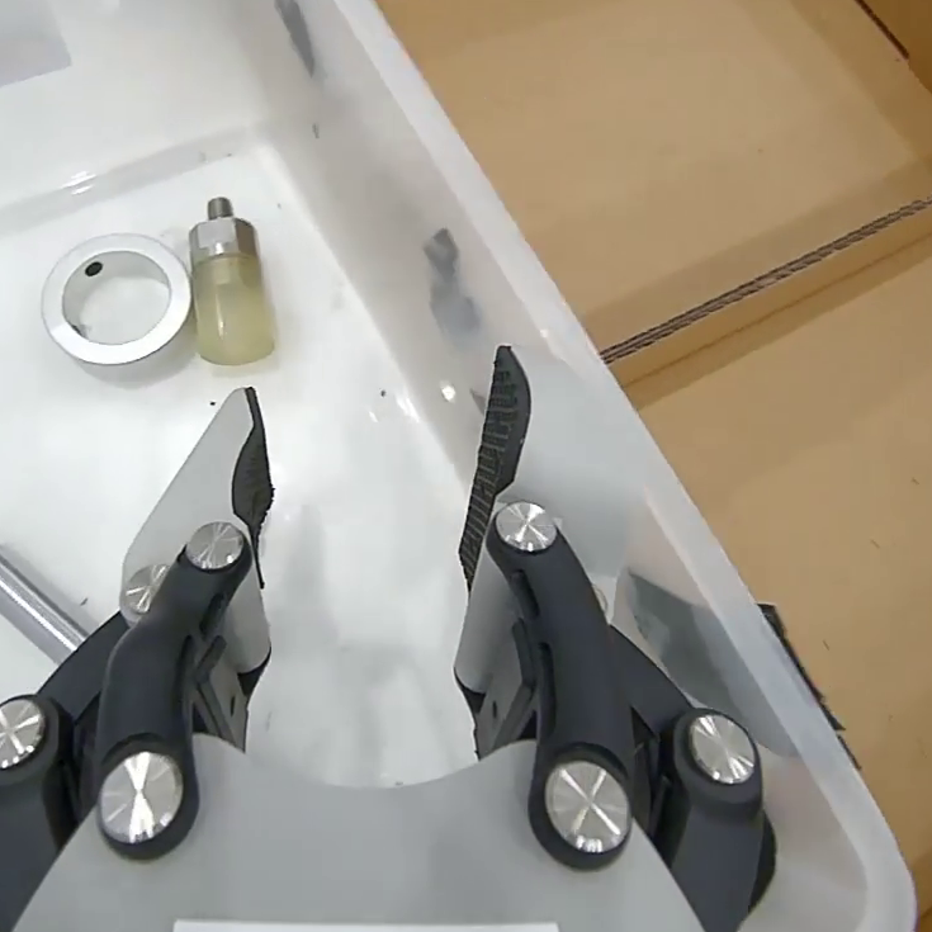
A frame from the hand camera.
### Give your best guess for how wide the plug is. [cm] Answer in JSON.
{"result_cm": 2.2}

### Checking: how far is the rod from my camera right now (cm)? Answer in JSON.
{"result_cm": 17.9}

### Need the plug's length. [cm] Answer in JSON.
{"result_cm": 6.0}

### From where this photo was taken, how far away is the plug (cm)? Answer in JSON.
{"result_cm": 20.2}

